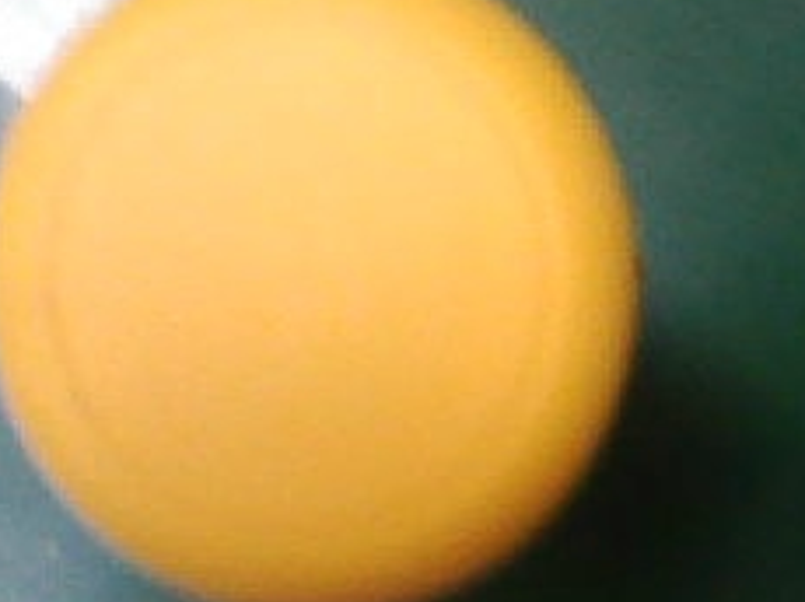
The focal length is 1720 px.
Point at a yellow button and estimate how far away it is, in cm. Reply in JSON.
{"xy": [309, 274], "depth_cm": 8.4}
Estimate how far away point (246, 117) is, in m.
0.084
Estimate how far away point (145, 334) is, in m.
0.085
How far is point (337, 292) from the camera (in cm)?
8.4
